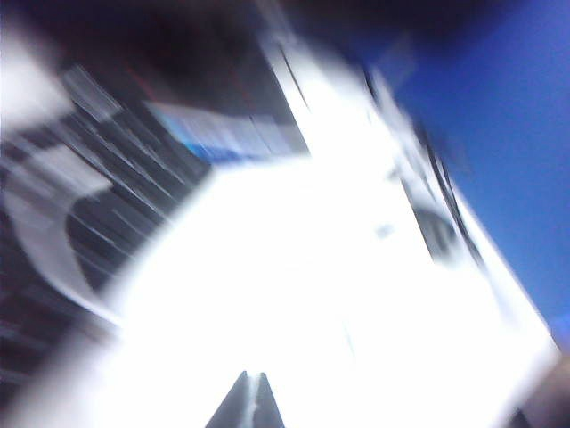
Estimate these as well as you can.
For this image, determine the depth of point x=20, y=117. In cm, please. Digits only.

27.6

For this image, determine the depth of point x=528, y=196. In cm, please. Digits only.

62.4

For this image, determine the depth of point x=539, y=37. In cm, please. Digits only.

57.7

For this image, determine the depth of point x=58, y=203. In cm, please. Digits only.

26.1

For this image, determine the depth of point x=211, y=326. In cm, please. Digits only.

30.9

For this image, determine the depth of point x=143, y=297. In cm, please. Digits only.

29.1

